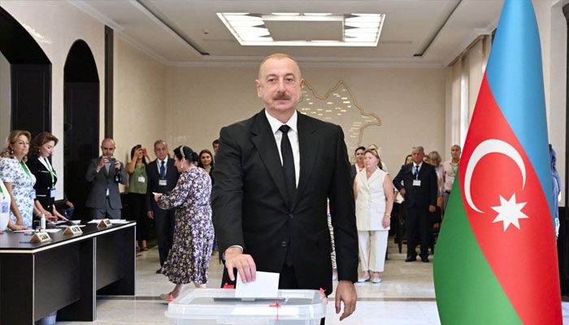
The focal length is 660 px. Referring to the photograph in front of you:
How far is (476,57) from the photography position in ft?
37.4

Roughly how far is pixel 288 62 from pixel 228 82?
12752mm

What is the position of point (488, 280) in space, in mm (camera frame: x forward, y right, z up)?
(2332, 717, -415)

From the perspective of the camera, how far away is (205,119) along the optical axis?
14.8 metres

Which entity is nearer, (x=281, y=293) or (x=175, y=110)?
(x=281, y=293)

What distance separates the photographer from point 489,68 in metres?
2.42

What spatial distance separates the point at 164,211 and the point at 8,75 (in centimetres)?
313

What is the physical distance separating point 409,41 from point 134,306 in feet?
25.2

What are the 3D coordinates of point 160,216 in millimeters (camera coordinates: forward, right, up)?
(8141, -1518, -662)

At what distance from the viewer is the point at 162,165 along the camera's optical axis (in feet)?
30.2

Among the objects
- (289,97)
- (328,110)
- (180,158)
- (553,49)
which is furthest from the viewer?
(328,110)

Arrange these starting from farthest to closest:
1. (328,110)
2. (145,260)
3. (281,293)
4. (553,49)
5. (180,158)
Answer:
1. (328,110)
2. (145,260)
3. (553,49)
4. (180,158)
5. (281,293)

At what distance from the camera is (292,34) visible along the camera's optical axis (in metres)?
11.6

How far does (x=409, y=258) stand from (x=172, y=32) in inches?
211

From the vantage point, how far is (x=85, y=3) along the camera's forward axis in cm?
912

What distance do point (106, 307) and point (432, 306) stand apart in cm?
316

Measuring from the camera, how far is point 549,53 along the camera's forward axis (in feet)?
24.7

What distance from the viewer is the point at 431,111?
14602 millimetres

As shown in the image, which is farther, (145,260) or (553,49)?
(145,260)

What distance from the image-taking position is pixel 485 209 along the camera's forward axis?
2.35 meters

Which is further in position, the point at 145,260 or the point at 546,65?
the point at 145,260

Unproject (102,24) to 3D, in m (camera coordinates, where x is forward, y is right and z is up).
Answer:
(10.05, -2.76, 2.08)

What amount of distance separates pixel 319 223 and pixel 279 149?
0.29 meters
